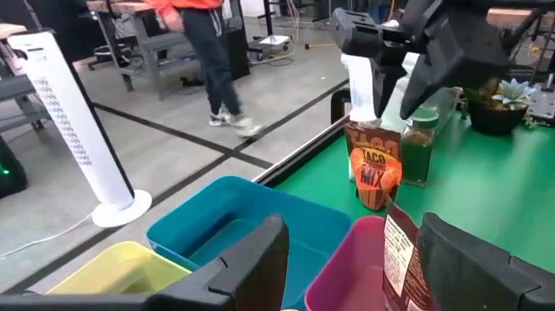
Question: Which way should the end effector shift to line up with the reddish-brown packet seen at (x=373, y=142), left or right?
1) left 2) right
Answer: 2)

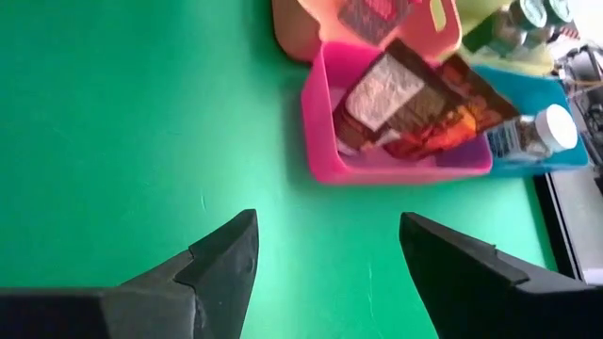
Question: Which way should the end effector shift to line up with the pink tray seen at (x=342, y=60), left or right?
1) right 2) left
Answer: 1)

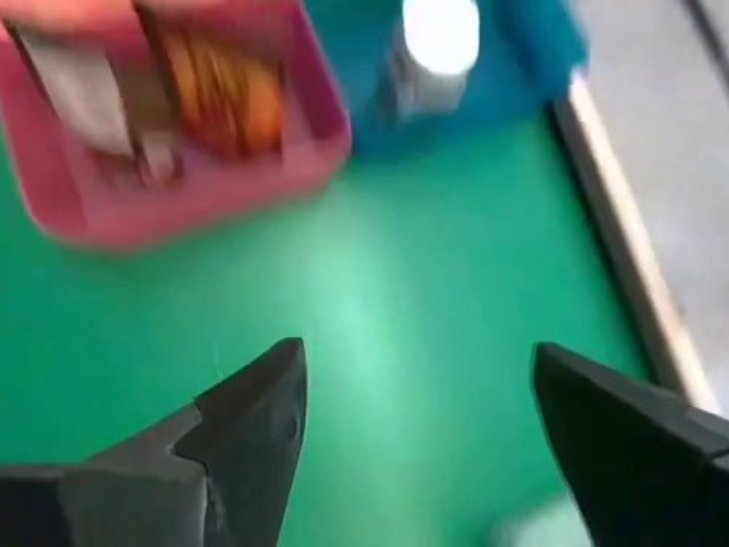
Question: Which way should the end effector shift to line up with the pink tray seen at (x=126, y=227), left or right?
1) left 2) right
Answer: 1)

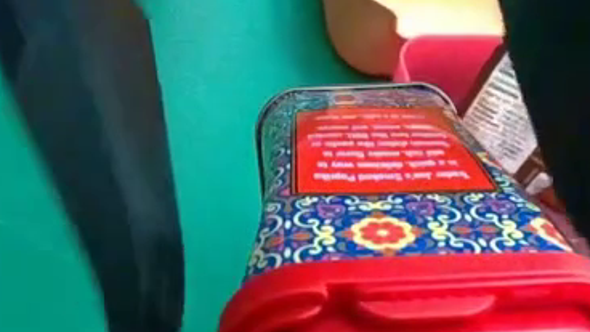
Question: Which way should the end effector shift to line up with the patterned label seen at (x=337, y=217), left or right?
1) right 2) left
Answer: 2)

